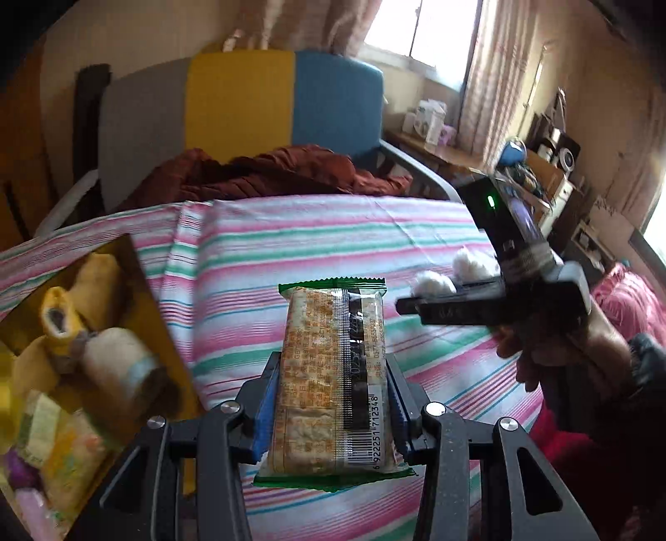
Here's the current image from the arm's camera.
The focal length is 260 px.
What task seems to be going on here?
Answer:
A packaged snack is being moved with a gripper, perhaps into or out of the box of items on the bed.
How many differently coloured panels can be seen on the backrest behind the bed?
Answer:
Three panels
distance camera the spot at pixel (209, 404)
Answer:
17.2 cm.
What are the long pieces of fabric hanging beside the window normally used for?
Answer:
They are curtains, used to block light and give privacy.
